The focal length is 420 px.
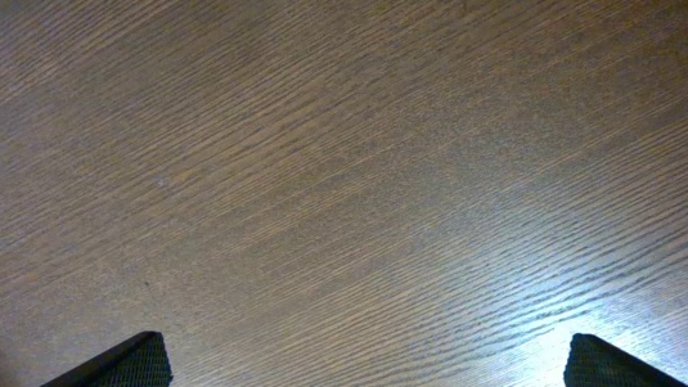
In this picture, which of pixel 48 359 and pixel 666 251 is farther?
pixel 48 359

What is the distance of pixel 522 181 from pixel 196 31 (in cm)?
20.0

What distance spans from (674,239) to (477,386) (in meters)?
0.146

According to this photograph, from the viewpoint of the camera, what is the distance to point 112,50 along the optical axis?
23.5 centimetres

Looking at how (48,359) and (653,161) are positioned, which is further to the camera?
(48,359)

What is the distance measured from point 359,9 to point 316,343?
7.75 inches

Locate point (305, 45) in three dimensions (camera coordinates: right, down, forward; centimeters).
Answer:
(-2.1, -8.0, 22.9)

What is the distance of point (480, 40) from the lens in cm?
22.2

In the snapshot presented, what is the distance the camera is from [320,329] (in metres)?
0.258

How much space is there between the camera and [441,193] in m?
0.238

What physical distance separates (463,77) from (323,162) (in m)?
0.090

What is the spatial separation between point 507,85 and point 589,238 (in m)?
0.102

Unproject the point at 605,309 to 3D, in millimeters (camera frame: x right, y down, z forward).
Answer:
(158, 70, 243)

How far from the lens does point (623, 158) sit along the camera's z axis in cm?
22.8

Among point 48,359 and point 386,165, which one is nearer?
point 386,165

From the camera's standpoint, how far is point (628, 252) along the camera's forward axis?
23.6 cm

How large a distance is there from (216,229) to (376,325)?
4.44 inches

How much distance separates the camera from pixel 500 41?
0.222 meters

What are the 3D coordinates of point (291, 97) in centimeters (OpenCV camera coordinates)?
(-2.9, -5.3, 23.4)

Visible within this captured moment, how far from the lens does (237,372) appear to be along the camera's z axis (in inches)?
10.47

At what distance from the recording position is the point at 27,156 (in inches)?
9.81
